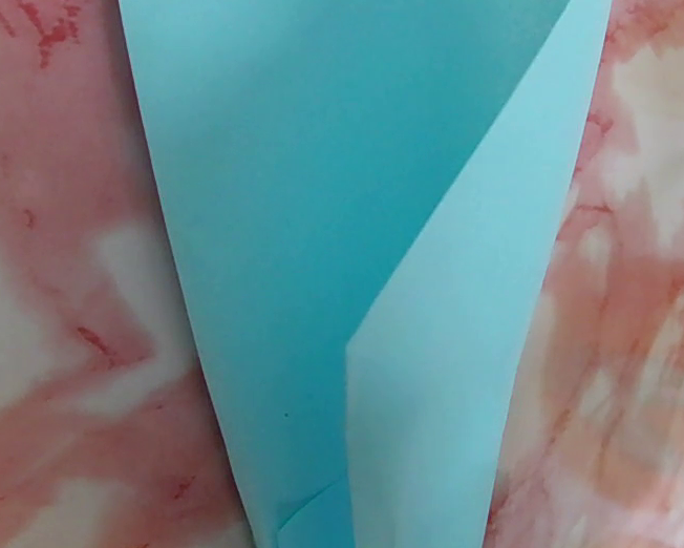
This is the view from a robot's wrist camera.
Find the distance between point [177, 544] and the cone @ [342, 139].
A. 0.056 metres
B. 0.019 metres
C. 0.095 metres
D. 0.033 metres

A.

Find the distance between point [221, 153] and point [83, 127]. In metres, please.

0.017 metres

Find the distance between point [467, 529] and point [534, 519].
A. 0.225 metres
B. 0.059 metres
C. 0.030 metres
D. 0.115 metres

C.

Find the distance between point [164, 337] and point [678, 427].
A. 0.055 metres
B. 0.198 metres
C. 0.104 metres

B.

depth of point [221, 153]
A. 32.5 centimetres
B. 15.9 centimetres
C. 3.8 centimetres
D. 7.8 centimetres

D.

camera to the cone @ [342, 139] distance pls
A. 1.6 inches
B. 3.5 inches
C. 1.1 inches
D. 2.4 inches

B.

